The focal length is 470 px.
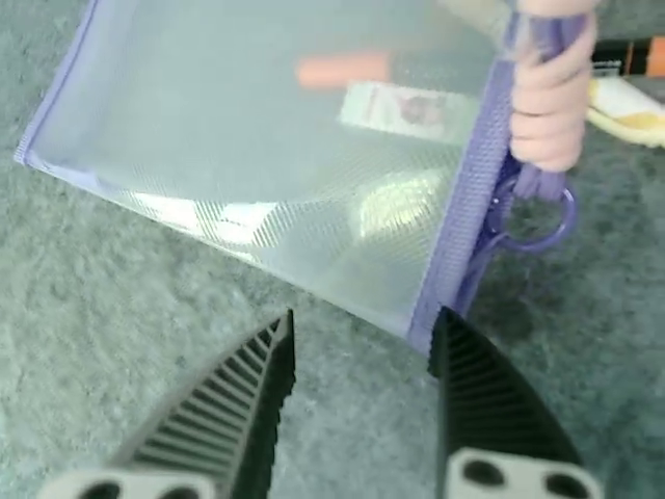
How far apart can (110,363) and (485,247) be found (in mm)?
179

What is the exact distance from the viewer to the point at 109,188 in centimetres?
23.3

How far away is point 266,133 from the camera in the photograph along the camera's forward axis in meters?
0.20

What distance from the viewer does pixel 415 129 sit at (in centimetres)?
17.1

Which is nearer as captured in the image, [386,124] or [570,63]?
[570,63]

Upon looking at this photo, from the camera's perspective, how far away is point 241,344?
11.0 cm

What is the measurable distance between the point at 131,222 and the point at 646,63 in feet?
0.69

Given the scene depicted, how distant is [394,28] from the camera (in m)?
0.18

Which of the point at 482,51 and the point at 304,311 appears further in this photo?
the point at 304,311

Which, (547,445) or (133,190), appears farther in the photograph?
(133,190)

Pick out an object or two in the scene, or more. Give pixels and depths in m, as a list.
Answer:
- pink sleeve [551,104]: 0.105 m

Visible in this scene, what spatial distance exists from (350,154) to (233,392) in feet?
0.37

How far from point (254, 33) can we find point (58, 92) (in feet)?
0.41

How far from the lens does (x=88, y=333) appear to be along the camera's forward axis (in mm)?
229

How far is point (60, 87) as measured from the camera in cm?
25.4

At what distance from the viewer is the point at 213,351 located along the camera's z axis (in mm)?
200

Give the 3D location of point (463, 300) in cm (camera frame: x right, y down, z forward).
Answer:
(4.3, 1.6, 15.1)

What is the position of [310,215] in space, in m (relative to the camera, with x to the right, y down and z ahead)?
(-0.008, -0.014, 0.186)
